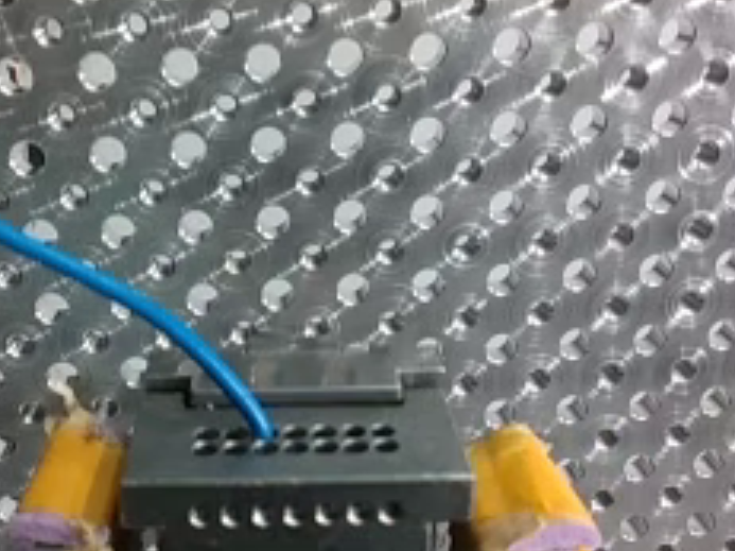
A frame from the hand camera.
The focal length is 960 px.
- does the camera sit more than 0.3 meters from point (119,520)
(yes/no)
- no
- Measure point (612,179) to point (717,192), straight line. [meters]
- about 0.028 meters
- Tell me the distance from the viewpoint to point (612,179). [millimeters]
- about 253 millimeters
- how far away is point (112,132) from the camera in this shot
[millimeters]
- about 234 millimeters
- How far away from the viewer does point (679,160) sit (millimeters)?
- about 253 millimeters
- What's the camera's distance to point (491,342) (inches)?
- about 10.5 inches
